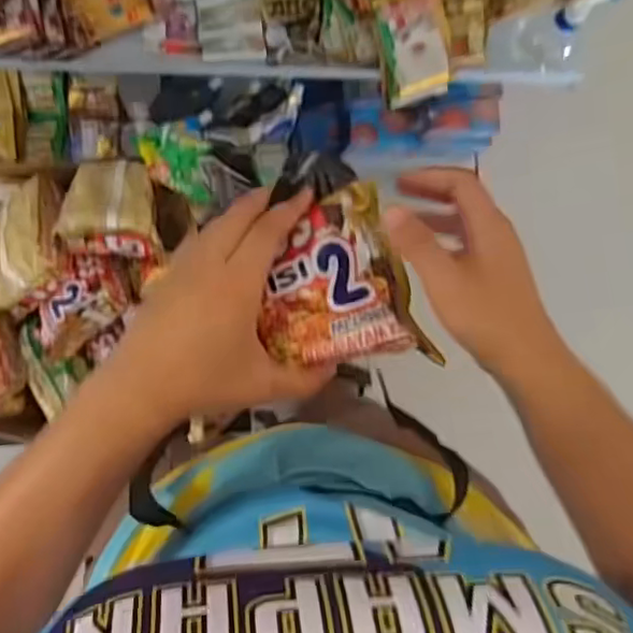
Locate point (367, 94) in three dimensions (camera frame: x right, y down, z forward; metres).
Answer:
(0.087, -0.397, 1.104)

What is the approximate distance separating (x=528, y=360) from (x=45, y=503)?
0.888 ft

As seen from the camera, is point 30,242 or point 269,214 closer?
point 269,214

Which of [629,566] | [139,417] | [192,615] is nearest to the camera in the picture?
[192,615]

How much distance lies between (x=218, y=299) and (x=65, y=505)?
5.18 inches

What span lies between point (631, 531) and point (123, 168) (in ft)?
1.816

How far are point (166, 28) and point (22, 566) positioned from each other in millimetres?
696

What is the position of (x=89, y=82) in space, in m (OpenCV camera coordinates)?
(-0.410, -0.423, 1.072)

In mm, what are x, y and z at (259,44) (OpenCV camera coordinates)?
(-78, -369, 820)

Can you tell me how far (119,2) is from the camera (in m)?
0.759

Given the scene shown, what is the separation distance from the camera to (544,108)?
114.1 centimetres

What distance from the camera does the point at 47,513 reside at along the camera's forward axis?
1.076 feet

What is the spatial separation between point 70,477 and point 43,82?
99.5 centimetres

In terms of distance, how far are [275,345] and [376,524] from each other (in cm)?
11.0

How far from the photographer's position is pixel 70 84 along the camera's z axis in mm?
1085

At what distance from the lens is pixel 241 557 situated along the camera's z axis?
11.13 inches

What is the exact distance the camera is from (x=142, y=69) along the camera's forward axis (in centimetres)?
82.7

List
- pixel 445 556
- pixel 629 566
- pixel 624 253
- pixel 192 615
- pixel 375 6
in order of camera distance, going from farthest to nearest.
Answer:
pixel 624 253
pixel 375 6
pixel 629 566
pixel 445 556
pixel 192 615

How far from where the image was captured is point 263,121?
1.051 metres

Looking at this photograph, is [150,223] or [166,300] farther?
[150,223]

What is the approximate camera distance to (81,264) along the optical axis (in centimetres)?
65.0

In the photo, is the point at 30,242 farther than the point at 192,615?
Yes

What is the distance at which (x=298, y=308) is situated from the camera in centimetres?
37.1
